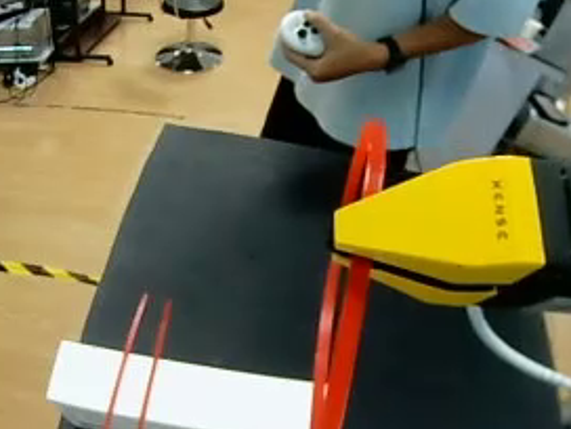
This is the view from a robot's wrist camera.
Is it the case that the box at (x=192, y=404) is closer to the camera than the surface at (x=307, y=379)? Yep
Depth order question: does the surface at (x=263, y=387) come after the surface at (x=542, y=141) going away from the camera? Nope
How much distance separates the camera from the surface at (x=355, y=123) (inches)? ~30.0 in
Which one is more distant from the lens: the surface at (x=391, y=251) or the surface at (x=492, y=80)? The surface at (x=492, y=80)
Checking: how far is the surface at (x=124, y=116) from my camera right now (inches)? ~77.8 in
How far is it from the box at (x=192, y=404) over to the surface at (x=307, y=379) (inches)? ~7.4 in
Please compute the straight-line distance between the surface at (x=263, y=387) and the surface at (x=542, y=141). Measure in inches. ~92.1 in
